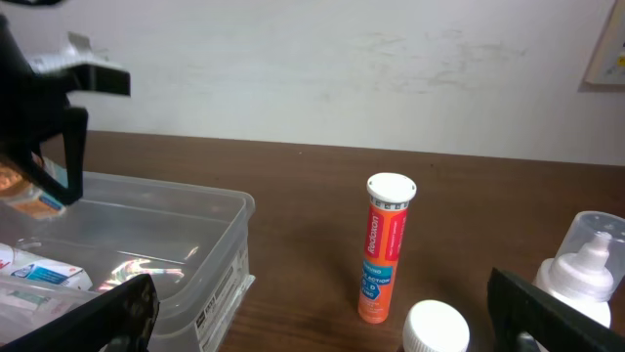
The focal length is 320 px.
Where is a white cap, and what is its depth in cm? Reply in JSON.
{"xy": [435, 327], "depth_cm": 15.1}
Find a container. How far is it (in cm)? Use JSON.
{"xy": [392, 189], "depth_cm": 21.9}
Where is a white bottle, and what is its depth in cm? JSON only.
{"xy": [580, 275], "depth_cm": 18.1}
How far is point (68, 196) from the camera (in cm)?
25.8
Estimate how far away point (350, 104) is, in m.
0.57
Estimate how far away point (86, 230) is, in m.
0.35
